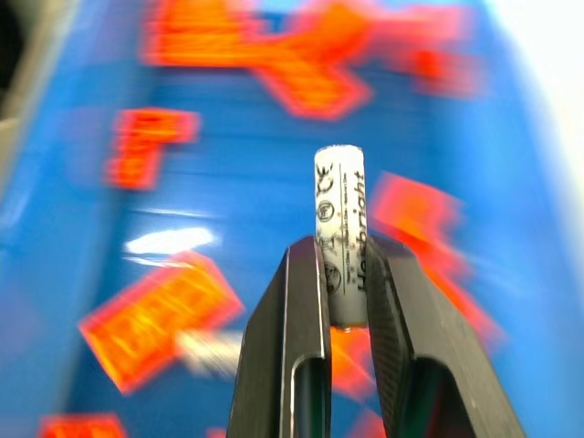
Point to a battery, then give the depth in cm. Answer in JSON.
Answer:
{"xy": [338, 220], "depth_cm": 9.4}

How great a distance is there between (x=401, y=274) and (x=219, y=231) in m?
0.130

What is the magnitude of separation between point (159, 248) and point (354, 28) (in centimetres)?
18.4

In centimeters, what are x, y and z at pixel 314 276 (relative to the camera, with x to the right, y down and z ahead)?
(0.5, 1.2, 7.3)

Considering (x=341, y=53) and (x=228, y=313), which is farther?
(x=341, y=53)

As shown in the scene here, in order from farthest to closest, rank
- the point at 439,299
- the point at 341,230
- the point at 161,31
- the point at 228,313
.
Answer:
the point at 161,31 > the point at 228,313 > the point at 341,230 > the point at 439,299

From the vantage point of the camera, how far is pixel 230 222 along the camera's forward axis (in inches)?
7.43

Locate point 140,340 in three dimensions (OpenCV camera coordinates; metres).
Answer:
(-0.065, 0.054, 0.158)

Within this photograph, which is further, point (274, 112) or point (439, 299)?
point (274, 112)

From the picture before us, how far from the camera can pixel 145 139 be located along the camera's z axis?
0.204m

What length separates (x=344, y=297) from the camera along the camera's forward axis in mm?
88

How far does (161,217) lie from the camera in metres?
0.188

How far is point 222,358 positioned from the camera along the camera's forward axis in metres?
0.158

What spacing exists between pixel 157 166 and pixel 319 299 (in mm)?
160

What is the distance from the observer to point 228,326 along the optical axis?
164 mm

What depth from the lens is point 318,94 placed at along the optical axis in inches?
8.62

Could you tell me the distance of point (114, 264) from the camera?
0.175 metres

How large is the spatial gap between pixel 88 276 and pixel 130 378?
0.170 feet
